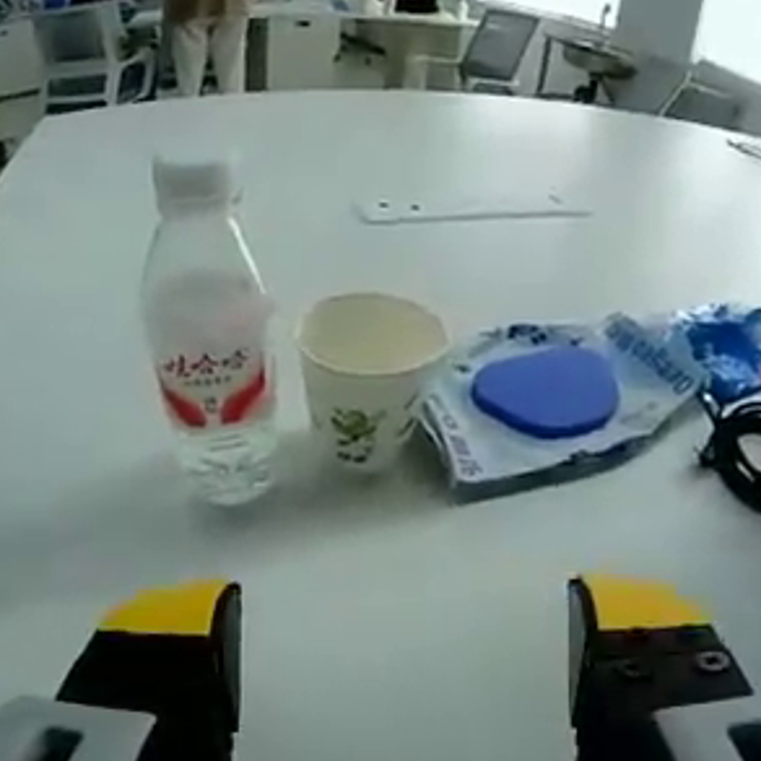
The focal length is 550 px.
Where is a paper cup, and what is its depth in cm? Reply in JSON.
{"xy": [370, 349], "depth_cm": 29.0}
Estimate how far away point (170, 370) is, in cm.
20.2
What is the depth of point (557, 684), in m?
0.205
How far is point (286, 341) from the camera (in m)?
0.374
